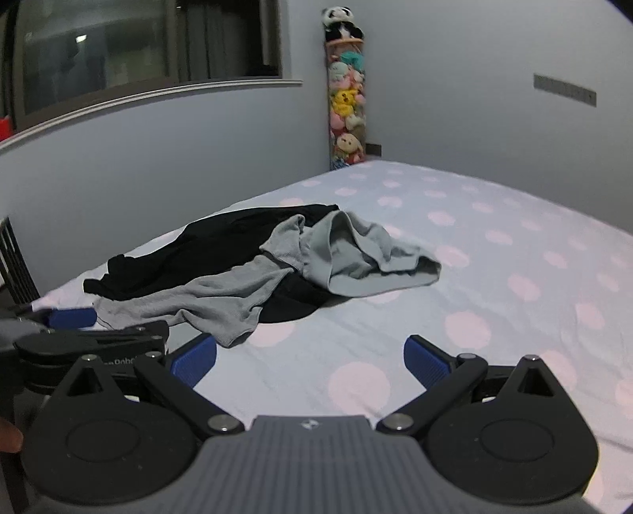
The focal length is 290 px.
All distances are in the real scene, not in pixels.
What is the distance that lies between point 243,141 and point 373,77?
99.8 centimetres

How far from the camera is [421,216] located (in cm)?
65.3

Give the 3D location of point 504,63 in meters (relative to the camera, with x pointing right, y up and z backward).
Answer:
(1.087, 1.148, -1.121)

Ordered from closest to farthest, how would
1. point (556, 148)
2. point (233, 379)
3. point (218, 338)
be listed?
point (233, 379), point (218, 338), point (556, 148)

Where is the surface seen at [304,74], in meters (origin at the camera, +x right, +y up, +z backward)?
(-0.045, 1.222, -1.622)

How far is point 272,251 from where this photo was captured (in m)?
0.444

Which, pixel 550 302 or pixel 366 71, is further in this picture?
pixel 366 71

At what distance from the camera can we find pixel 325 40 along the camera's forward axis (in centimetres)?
160.2

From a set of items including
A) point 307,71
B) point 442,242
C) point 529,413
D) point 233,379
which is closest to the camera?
point 529,413

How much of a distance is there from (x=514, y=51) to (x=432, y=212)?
4.666 feet

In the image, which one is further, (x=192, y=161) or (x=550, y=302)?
(x=192, y=161)

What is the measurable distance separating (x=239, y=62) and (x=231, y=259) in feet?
5.520

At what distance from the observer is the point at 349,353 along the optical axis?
1.104ft

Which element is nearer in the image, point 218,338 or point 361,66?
point 218,338

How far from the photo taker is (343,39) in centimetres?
149.3

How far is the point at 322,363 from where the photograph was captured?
1.072 ft

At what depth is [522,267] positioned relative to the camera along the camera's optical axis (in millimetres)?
456

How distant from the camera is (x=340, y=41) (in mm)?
1506

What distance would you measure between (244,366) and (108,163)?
1191 millimetres

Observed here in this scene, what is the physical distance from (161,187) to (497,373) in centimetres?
145.8

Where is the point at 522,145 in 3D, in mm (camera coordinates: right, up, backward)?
(1186, 684, -1273)

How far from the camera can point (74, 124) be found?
823mm

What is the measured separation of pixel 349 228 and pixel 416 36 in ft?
5.729
